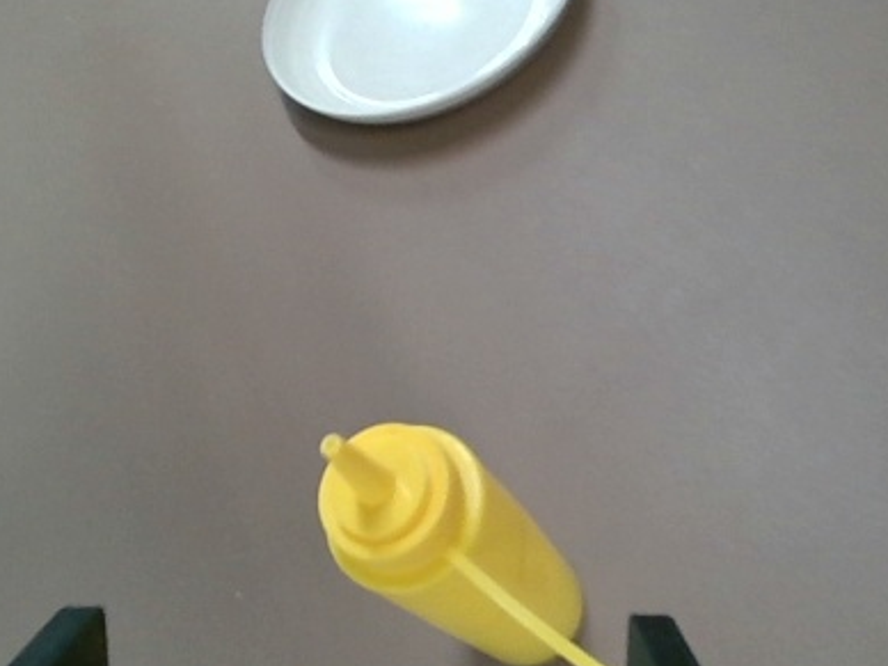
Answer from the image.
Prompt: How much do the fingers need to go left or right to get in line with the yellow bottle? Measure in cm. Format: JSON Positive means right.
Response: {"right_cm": 1}

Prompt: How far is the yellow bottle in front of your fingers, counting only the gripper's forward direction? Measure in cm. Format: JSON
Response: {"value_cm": 6}

